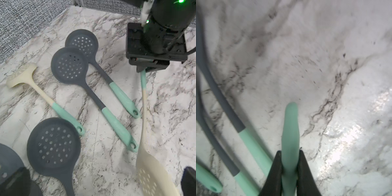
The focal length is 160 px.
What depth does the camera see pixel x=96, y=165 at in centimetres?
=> 30.7 centimeters
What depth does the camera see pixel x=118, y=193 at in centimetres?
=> 27.6 centimeters
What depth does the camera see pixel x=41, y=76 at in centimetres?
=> 46.8 centimeters
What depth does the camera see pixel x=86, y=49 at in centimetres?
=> 44.7 centimeters
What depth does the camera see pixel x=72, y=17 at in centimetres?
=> 61.7 centimeters
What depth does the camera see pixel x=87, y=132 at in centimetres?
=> 34.4 centimeters
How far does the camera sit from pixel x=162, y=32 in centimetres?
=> 21.1 centimeters
